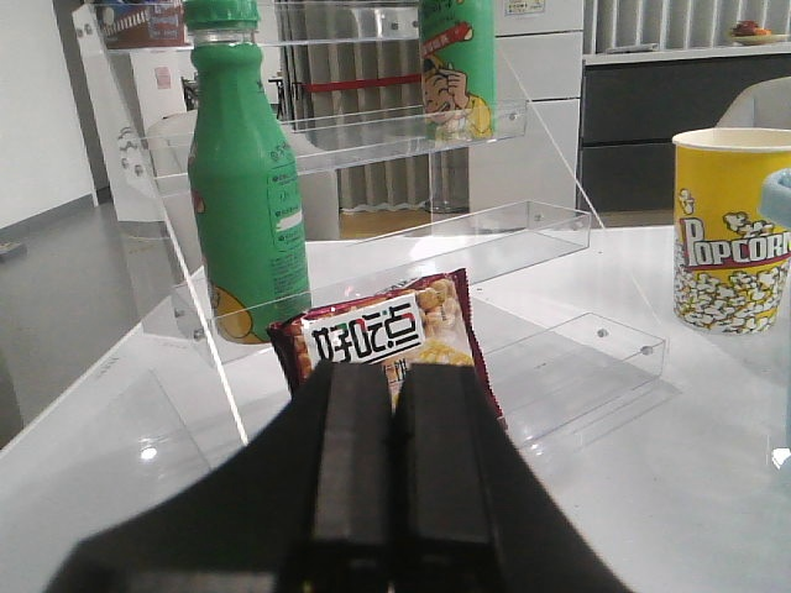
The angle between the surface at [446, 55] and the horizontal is 89°.
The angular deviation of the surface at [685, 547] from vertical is 90°.
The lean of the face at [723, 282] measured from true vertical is 9°.
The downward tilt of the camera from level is 22°.
